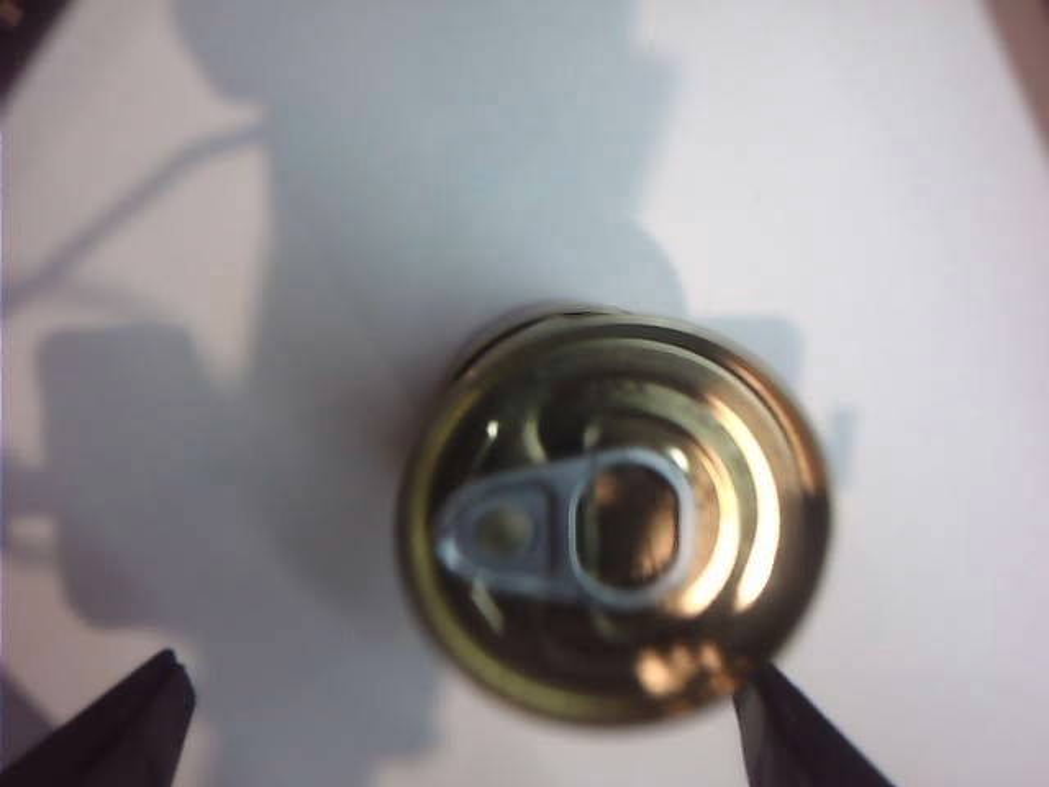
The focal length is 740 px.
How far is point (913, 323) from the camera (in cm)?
16.0
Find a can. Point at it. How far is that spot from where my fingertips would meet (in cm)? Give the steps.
Where the fingertips would meet: at (464, 681), depth ≈ 9.6 cm
Can: at (613, 520), depth ≈ 9.0 cm
Forward = object depth - fingertip depth = 9.0 - 9.6 = -0.6 cm
Right of the fingertips ≈ 1.9 cm
Down from the fingertips ≈ -2.1 cm
Straight-line distance = √(forward² + right² + down²) = √((-0.6)² + 1.9² + (-2.1)²) = 2.9 cm
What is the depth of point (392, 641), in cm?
16.9
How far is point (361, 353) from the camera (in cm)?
15.5
